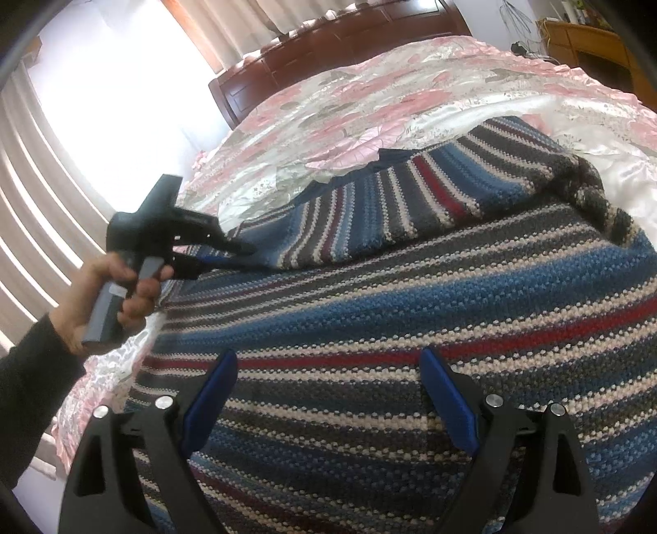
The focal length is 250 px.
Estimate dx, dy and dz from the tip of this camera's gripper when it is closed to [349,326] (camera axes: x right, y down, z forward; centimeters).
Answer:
(1.3, -0.7, 3.2)

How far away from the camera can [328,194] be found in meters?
0.322

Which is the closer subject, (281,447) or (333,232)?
(281,447)

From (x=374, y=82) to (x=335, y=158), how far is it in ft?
2.113

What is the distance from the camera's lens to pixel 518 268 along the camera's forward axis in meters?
0.114

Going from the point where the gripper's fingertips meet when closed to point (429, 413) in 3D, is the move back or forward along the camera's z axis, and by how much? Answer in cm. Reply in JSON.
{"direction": "back", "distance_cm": 3.2}

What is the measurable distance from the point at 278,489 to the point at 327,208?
289mm

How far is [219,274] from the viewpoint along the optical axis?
1.095ft

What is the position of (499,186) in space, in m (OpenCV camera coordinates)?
(0.133, -0.074, 0.153)

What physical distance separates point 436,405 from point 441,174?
0.707ft

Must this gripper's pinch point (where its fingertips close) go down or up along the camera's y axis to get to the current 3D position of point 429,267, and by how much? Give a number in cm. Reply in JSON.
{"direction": "up", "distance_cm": 4.5}

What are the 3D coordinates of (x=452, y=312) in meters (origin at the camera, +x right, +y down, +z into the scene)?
(0.068, 0.017, 0.125)

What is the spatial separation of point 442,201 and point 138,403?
1.268 ft

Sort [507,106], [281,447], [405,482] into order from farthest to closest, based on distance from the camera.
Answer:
[507,106] → [281,447] → [405,482]

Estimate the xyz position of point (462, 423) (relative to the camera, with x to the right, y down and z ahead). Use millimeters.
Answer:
(44, 47, 65)

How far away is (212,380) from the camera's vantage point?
87 mm

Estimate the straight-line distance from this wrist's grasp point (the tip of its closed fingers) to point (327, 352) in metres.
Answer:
0.029

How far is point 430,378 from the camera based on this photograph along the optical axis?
9.8 centimetres

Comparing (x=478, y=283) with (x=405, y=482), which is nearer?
(x=405, y=482)

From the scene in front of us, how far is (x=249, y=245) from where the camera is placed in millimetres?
312

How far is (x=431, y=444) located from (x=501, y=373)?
0.148 feet

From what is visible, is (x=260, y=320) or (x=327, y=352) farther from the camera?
(x=260, y=320)

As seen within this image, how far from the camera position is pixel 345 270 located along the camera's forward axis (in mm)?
210

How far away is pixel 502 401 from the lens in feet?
0.213

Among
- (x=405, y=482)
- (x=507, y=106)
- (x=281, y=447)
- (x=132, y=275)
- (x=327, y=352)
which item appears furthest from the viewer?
(x=507, y=106)

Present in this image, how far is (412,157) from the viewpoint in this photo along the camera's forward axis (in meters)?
0.283

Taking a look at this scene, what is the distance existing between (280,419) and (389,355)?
77mm
